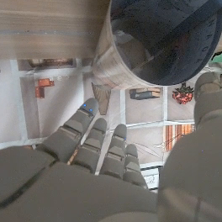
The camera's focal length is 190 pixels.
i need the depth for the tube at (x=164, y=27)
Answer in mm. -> I'd estimate 291 mm.
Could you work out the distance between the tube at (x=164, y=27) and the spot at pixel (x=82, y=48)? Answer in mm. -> They're about 263 mm apart.
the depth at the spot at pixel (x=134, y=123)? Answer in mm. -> I'd say 714 mm.
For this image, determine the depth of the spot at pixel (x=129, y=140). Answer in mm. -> I'd estimate 717 mm.
